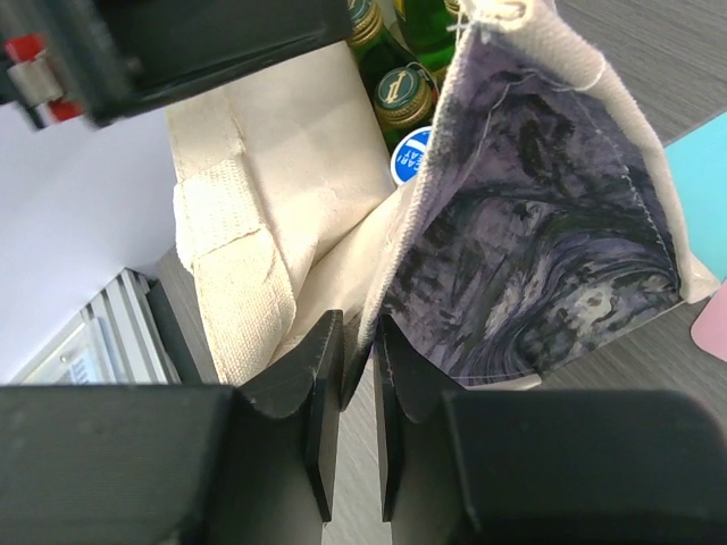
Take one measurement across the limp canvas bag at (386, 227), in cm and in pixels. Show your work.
True size ≈ 14.2 cm
Edge pixels: (198, 294), (655, 134)
Size in the image = sqrt((655 - 198)^2 + (294 - 134)^2) = 484 px
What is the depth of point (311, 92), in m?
0.179
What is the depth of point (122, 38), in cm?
9.8
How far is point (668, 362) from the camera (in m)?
0.293
